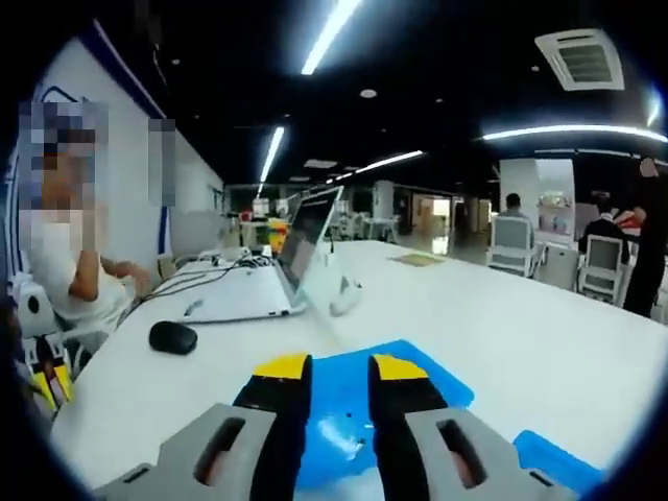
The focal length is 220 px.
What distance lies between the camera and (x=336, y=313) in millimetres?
424

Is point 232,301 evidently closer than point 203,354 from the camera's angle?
No

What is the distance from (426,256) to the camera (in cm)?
101.6

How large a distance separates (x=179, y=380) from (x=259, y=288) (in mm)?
336

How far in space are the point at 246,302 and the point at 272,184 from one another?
5482mm

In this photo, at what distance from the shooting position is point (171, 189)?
8.693ft

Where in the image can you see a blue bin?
(440, 385)

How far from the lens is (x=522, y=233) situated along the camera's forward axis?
1.625 metres

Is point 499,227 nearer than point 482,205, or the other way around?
point 499,227

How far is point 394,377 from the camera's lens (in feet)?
0.268

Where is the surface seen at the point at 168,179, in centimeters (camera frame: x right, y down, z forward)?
(-263.7, -114.0, 251.8)

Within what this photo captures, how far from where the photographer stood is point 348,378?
21.2 cm

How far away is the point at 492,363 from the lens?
0.765ft

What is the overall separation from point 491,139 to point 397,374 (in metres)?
4.643

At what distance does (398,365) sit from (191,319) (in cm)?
39.2

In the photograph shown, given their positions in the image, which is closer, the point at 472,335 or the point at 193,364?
the point at 193,364

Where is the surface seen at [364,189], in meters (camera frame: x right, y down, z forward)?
(0.615, -1.521, 5.143)

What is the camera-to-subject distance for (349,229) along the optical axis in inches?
201.33
